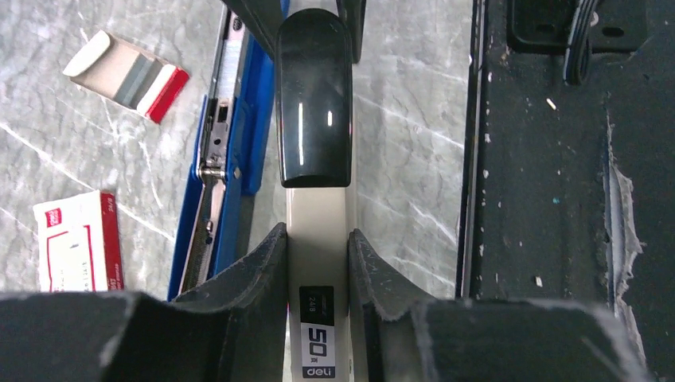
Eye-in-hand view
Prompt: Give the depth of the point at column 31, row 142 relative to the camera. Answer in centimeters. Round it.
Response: Around 22 centimeters.

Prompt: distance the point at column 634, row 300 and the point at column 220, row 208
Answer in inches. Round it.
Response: Around 8 inches.

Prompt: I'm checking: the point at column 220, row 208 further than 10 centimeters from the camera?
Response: Yes.

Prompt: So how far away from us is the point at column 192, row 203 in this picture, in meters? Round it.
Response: Around 0.17 meters.

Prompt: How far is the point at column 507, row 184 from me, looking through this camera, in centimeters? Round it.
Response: Around 18 centimeters.

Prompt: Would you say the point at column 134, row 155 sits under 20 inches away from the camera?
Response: Yes.

